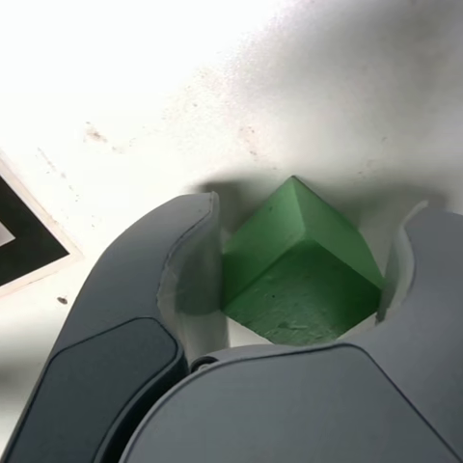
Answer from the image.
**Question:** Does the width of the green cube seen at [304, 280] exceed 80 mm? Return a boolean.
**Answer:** false

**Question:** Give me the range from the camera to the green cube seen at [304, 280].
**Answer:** Its depth is about 10.9 cm.

